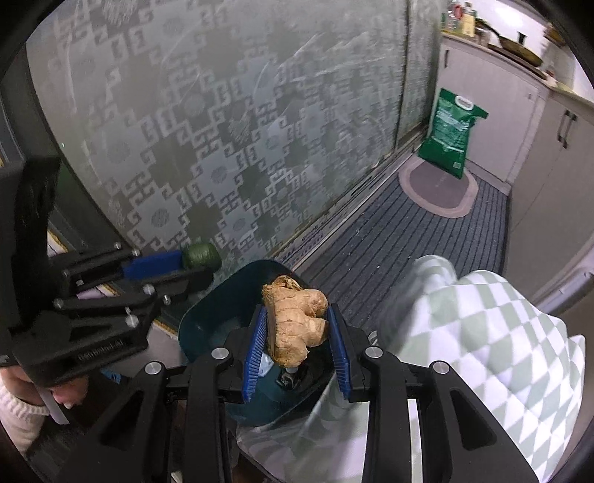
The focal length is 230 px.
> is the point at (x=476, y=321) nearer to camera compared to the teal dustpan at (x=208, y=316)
yes
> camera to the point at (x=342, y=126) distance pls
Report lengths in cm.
48.0 cm
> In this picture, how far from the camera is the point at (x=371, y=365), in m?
0.071 m
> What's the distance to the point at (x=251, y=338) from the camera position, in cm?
8.9 cm
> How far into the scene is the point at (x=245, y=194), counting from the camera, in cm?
38.7 cm
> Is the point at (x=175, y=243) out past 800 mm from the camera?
no
